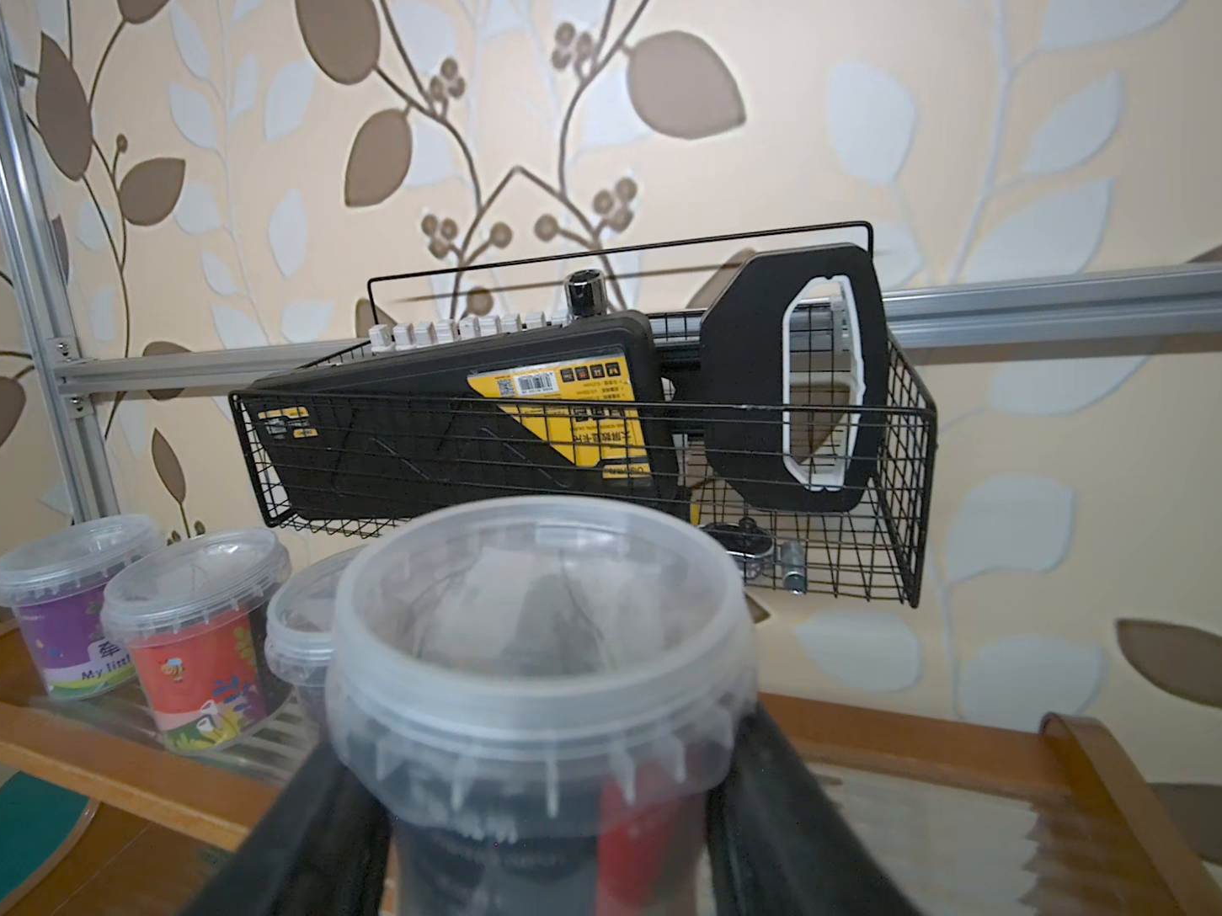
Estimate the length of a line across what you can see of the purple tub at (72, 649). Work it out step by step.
True size ≈ 8.3 cm
Opposite edges: (62, 531), (124, 682)
Apparent size = sqrt((124 - 62)^2 + (682 - 531)^2) = 163 px
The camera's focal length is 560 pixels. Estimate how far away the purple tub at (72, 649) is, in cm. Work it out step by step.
Depth = focal length * true size / apparent size = 560 * 8.3 / 163 = 28.5 cm
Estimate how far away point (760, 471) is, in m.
0.300
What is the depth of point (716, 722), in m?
0.068
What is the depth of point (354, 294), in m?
0.495
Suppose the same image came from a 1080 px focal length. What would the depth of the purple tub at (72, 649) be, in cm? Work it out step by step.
Depth = focal length * true size / apparent size = 1080 * 8.3 / 163 = 55.0 cm
